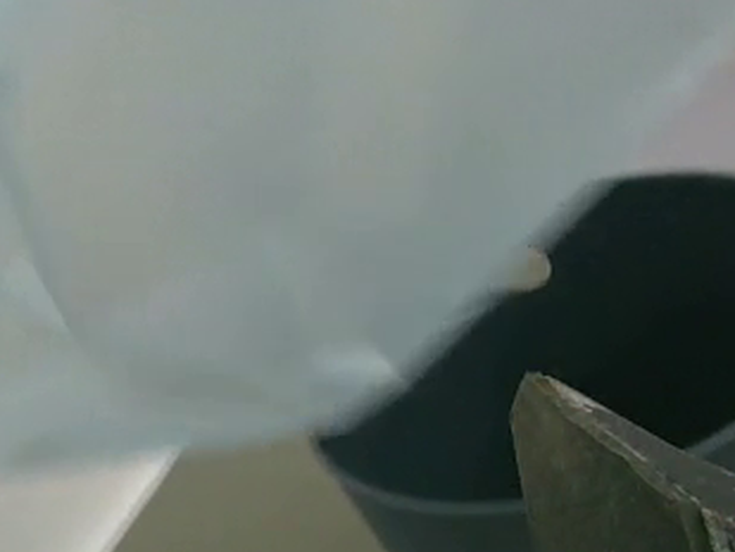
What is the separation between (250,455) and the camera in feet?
2.64

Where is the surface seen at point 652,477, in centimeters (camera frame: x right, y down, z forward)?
(3.0, 2.2, 10.5)

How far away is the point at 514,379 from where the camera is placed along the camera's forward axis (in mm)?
449

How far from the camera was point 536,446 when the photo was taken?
14.2 centimetres

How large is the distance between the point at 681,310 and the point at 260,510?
419 mm

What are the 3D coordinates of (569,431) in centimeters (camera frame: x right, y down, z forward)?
(2.6, 2.1, 12.8)

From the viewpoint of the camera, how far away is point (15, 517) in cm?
72.6

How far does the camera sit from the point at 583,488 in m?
0.12

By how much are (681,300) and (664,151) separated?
479 mm

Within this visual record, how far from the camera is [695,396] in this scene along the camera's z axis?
1.437 feet

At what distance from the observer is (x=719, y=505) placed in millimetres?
98

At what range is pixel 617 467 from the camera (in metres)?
0.11

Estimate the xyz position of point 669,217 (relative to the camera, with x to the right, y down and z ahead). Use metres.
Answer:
(0.121, -0.024, 0.398)

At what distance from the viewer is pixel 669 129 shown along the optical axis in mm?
853
